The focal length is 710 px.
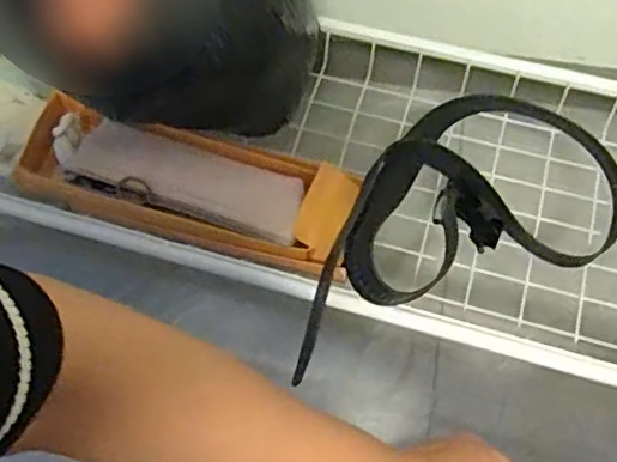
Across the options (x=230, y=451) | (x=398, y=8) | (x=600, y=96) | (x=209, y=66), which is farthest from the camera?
(x=398, y=8)

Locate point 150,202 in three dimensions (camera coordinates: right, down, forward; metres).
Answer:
(-0.139, -0.025, 0.621)

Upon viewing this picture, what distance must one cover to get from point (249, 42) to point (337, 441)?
14.54 inches

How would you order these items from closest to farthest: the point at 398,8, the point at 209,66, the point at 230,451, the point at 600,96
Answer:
the point at 230,451 → the point at 209,66 → the point at 600,96 → the point at 398,8

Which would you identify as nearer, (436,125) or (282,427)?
(282,427)

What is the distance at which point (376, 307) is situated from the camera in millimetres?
600

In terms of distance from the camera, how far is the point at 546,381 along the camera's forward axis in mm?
764

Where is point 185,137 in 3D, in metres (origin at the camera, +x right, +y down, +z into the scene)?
(-0.115, -0.088, 0.661)

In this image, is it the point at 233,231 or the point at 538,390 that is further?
the point at 538,390

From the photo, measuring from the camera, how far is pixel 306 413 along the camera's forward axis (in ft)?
1.254

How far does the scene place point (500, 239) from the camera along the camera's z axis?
0.660 m

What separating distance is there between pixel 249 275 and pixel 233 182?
0.086 metres

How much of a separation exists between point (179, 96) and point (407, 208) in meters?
0.240

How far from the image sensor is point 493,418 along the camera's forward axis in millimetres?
782

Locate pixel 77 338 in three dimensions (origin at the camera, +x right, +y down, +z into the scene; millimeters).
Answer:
(-108, 50, 330)

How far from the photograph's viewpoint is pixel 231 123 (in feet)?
2.270

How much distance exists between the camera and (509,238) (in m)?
0.662

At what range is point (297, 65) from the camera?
662 mm

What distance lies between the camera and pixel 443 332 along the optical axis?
60.5 cm

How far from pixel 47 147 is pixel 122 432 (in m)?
0.385

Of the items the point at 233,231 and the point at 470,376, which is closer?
the point at 233,231

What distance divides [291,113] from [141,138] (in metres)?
0.152

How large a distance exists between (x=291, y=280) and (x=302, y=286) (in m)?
0.011
